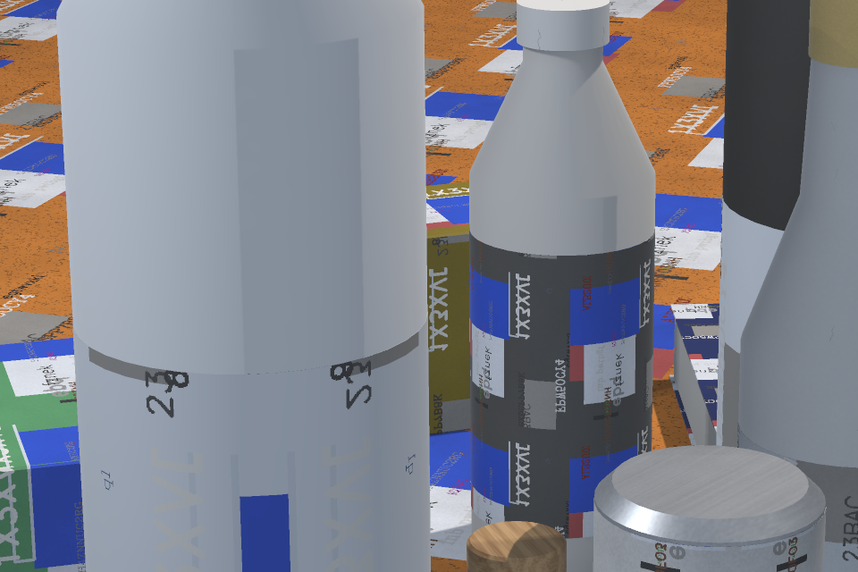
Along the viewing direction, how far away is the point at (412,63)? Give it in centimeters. 62.9 cm.
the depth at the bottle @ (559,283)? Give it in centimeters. 85.5 cm.
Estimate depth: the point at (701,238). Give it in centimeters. 125.7 cm.
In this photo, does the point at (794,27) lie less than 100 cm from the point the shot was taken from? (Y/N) Y.
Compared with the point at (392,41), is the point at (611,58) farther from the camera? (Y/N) Y.
